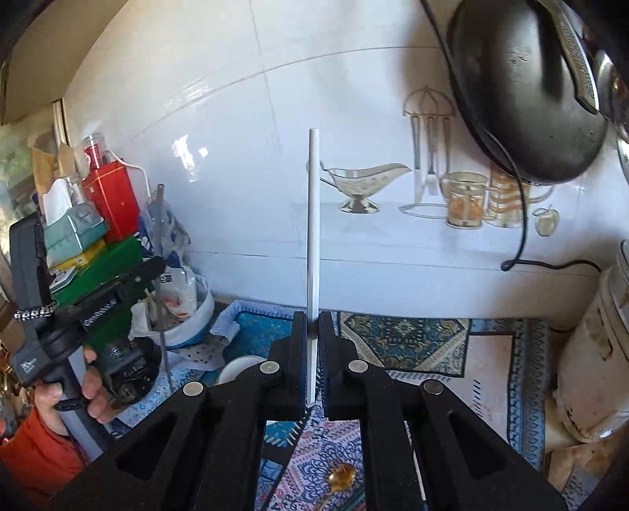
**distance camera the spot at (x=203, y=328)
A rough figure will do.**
Approximately 0.46 metres

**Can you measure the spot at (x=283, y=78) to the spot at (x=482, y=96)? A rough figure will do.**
Approximately 0.24 metres

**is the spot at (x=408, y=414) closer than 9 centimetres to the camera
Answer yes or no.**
Yes

